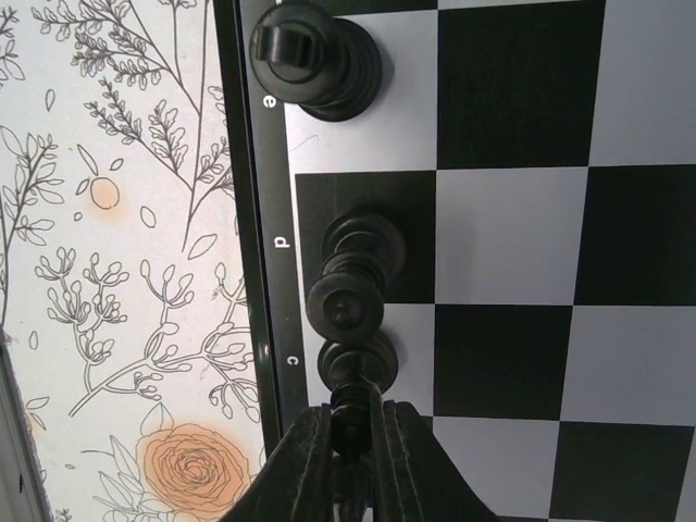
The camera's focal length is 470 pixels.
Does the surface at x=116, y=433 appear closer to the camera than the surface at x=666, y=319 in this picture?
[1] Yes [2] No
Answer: 2
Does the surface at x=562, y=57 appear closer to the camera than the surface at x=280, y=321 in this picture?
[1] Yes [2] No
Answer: 1
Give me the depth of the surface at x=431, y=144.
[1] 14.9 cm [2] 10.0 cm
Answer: 2
